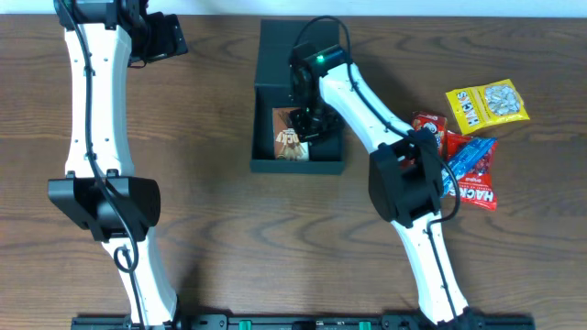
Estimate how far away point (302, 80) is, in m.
0.710
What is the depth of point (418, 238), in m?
0.618
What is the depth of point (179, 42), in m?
0.694
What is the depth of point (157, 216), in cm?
56.8
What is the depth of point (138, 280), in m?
0.602
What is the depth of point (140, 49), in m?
0.637
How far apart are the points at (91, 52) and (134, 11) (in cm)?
8.6
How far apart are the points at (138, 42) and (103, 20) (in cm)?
12.3
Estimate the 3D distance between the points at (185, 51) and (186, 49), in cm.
0.3
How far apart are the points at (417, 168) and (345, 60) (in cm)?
21.0
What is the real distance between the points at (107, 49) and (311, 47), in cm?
39.3
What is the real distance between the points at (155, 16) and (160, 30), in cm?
2.4
